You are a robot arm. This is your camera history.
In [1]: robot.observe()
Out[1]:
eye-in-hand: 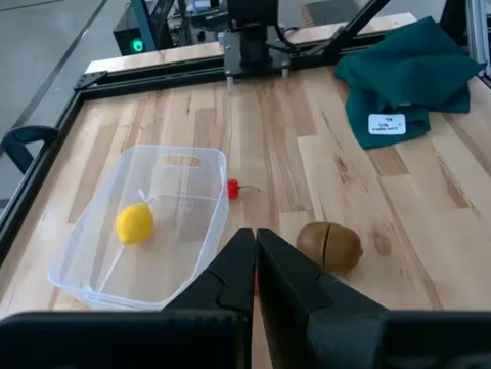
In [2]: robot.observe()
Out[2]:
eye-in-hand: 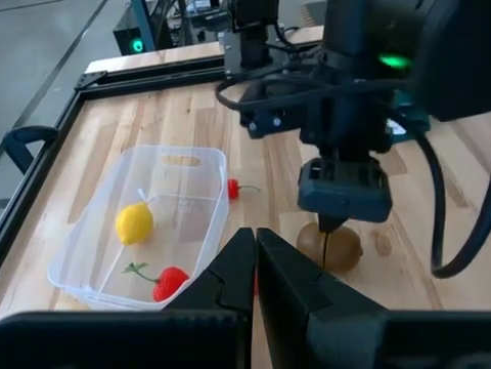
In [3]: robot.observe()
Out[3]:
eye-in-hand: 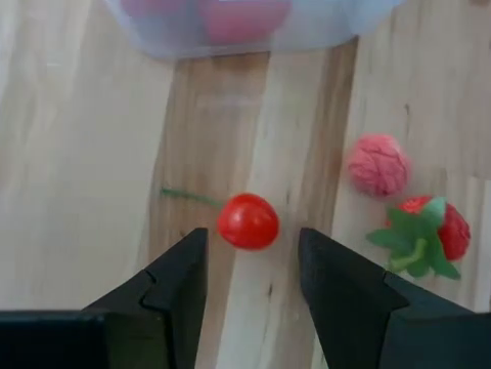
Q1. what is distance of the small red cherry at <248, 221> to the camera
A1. Approximately 13.3 centimeters

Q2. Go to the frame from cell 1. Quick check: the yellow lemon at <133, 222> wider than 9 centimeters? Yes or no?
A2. No

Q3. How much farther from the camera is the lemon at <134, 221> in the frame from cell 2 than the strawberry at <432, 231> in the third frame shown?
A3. 28.4 centimeters

